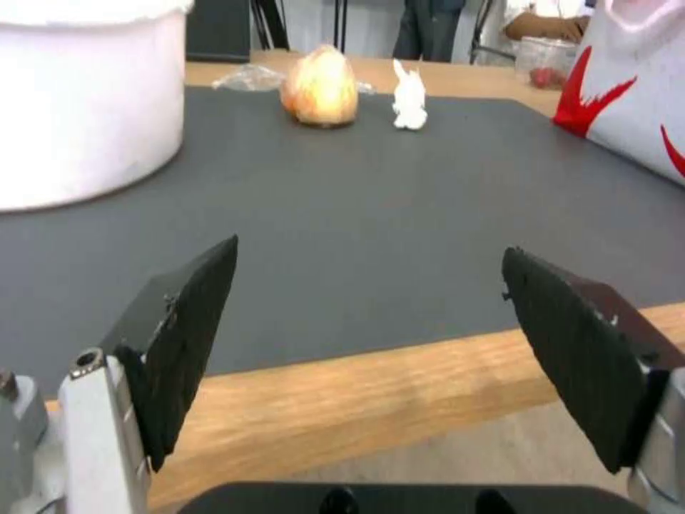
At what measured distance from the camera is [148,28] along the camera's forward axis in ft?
0.736

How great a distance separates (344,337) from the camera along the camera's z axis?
17.6 cm

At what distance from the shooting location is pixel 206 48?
1.837 ft

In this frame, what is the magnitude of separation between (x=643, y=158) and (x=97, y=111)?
522 millimetres

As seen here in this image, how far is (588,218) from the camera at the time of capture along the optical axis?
0.965 ft

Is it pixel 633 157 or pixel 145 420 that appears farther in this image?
pixel 633 157

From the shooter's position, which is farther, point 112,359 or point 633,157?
point 633,157

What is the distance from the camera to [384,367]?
16.6 cm

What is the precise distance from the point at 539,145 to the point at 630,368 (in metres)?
0.408

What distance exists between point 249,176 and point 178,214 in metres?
0.067

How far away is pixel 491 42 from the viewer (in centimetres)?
202.5

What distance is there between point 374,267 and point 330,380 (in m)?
0.076

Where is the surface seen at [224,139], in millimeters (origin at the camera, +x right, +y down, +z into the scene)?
(-114, -85, 333)

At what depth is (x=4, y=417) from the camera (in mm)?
66

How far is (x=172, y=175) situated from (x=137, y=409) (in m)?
0.228

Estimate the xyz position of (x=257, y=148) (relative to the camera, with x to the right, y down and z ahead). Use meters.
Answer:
(-0.081, -0.076, 0.326)

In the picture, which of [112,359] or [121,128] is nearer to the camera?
[112,359]

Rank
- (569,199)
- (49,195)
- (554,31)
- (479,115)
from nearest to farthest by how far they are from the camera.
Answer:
(49,195) < (569,199) < (479,115) < (554,31)

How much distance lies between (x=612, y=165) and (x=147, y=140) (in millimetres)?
472

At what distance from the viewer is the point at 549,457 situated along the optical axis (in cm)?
98.9

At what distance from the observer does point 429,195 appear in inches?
11.67

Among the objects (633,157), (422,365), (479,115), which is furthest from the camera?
(479,115)

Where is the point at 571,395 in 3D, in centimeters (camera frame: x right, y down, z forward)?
(6.0, 2.7, 9.2)
